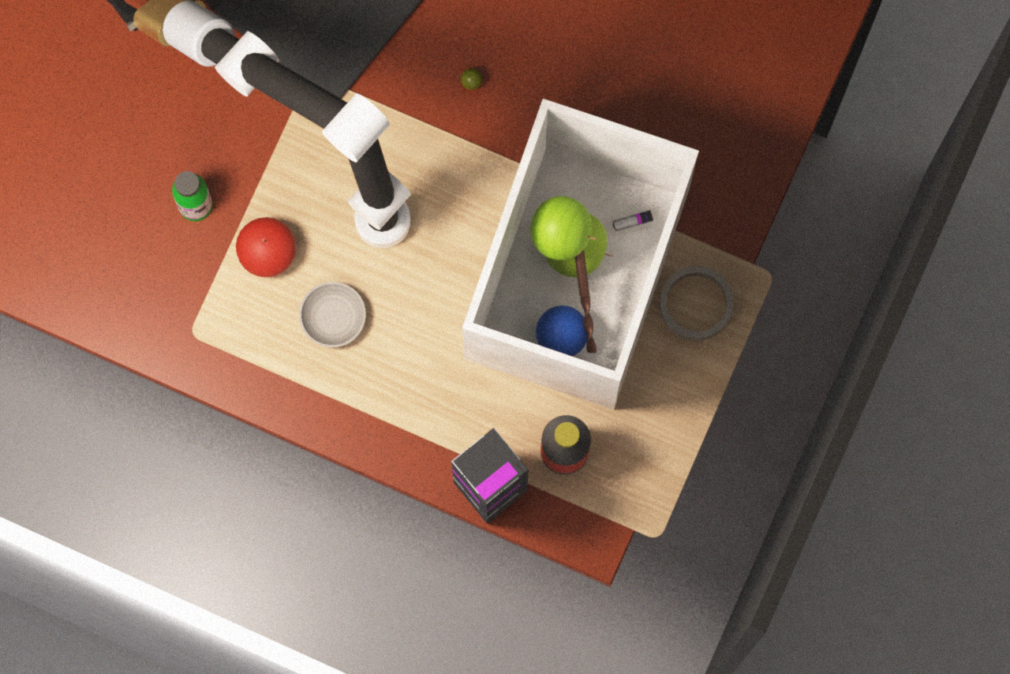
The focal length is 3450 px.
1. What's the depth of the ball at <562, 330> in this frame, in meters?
roughly 4.31 m
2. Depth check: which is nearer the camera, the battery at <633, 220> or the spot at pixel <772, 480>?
the battery at <633, 220>
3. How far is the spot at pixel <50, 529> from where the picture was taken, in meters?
roughly 5.22 m
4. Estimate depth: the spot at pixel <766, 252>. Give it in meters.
roughly 5.30 m
